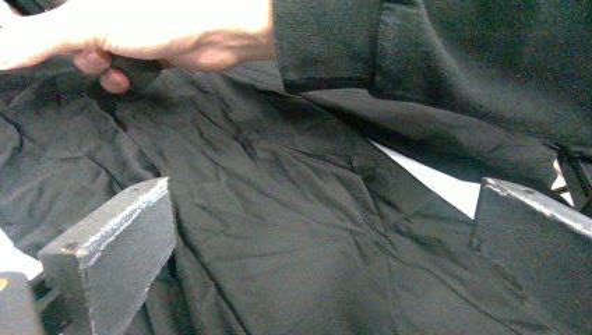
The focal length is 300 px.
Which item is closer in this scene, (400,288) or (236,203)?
(400,288)

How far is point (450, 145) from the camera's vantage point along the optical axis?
0.256 meters

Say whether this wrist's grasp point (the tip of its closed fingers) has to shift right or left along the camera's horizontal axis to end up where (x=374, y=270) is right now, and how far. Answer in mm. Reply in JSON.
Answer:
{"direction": "right", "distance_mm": 31}

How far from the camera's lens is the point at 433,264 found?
165 millimetres

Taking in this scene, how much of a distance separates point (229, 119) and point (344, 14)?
0.115 m

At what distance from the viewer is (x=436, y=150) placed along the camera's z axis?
9.76 inches

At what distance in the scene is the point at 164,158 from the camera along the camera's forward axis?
0.192 m

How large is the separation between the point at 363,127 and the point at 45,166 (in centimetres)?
21.5

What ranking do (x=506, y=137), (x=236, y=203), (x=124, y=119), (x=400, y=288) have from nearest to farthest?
1. (x=400, y=288)
2. (x=236, y=203)
3. (x=124, y=119)
4. (x=506, y=137)

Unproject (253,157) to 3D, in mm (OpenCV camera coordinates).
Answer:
(-29, -7, 208)

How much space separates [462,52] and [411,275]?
0.121 meters

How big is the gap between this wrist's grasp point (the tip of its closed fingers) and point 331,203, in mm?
76

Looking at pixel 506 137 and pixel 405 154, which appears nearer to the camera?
pixel 405 154

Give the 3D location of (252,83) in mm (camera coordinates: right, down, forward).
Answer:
(-39, -75, 269)

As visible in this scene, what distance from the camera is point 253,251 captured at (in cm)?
15.6

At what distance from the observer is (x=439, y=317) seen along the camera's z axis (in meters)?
0.144

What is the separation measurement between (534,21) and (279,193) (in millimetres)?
158

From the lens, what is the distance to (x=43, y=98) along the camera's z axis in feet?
0.682

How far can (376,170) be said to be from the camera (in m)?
0.215

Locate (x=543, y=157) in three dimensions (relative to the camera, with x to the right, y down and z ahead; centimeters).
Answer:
(22.5, -1.0, 27.3)

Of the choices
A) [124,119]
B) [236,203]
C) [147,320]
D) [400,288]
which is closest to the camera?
[147,320]

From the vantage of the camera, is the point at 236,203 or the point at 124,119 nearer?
the point at 236,203

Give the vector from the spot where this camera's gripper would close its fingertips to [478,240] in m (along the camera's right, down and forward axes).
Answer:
(0.041, 0.013, -0.030)

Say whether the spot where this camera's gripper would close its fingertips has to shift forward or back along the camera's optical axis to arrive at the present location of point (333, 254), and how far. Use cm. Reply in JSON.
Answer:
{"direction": "forward", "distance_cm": 4.8}

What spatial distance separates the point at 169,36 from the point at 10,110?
0.120 metres

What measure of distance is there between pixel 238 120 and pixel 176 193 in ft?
0.268

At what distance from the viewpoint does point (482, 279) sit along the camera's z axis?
6.49 inches
